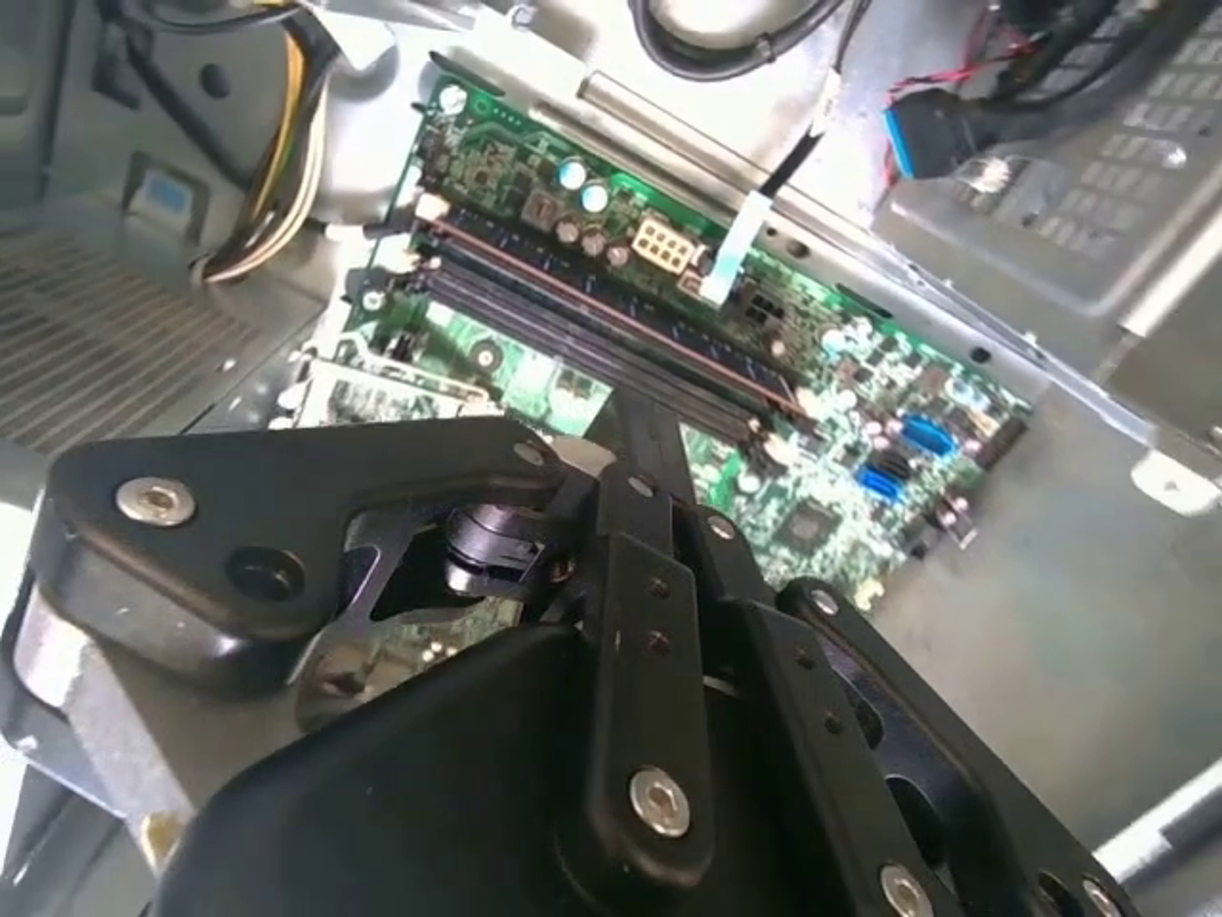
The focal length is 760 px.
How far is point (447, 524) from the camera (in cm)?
10.5
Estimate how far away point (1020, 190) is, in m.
0.19
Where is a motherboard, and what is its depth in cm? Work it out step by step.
Pixel: (846, 440)
Edges: (396, 255), (972, 500)
Span in the image = sqrt((972 - 396)^2 + (500 - 255)^2) = 626 px
True span: about 23.5 cm
Distance from the camera = focal length * true span / span in the image = 760 * 23.5 / 626 = 28.5 cm
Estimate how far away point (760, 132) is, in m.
0.25
